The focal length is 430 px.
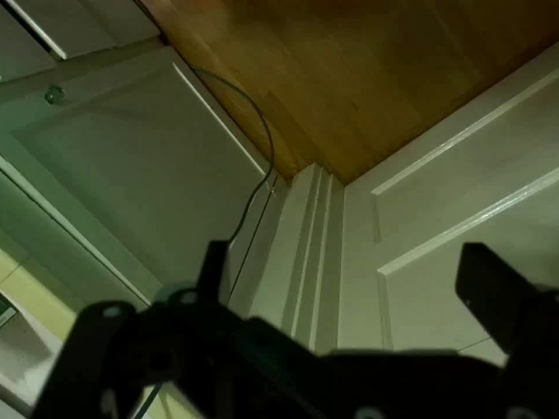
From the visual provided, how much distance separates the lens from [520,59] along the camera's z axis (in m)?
1.139

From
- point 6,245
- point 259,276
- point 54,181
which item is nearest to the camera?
point 6,245

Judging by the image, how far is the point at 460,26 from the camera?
3.665ft

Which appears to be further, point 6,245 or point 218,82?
point 218,82

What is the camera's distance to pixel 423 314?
657 mm

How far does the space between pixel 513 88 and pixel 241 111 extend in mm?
714

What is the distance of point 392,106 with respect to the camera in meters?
1.239

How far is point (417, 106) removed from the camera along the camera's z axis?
4.039ft

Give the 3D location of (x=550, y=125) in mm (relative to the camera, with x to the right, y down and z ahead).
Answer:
(477, -147, 775)

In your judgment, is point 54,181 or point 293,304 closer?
point 54,181

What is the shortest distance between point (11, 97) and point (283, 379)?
0.733 meters

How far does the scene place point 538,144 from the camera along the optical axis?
76.0 centimetres

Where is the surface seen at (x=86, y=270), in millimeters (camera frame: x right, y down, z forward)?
(-272, 86, 592)

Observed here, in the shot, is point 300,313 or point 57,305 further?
point 300,313

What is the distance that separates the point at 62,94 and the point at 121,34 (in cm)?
34.2

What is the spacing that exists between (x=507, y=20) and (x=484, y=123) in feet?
1.088

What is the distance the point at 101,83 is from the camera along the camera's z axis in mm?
870

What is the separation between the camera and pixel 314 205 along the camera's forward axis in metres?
1.119

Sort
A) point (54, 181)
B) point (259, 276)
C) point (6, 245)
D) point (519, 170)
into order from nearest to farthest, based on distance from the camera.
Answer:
point (6, 245), point (54, 181), point (519, 170), point (259, 276)

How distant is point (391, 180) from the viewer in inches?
43.71

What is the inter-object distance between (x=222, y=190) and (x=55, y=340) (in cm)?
55.4

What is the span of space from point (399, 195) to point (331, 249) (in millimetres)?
207

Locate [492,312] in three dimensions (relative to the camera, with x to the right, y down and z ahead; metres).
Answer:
(0.068, 0.033, 0.140)
